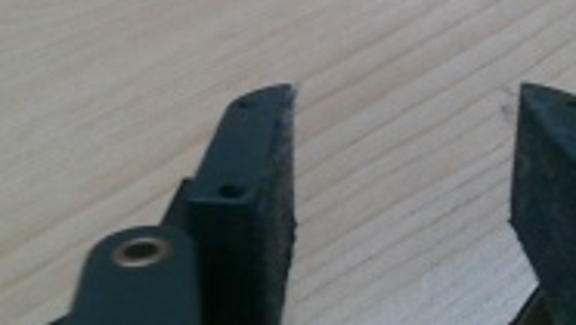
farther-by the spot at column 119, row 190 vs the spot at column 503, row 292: 4.5 cm
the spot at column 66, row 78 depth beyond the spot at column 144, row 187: 3.3 cm
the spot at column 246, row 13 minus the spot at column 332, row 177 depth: 4.4 cm
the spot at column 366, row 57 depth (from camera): 21.8 cm
